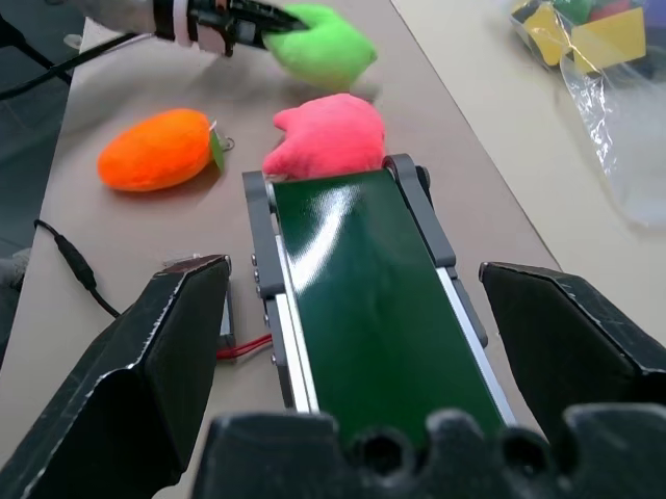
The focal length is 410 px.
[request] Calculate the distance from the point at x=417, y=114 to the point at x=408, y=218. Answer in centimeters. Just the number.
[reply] 21.2
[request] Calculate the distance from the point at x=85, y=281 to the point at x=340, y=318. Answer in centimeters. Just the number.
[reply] 18.4
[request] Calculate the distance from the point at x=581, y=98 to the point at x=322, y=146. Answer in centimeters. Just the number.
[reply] 29.7
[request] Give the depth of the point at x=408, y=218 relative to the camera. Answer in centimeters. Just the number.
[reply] 24.6
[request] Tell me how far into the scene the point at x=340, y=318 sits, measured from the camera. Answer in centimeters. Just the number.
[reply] 20.1
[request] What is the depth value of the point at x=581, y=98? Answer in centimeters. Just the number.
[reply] 42.4
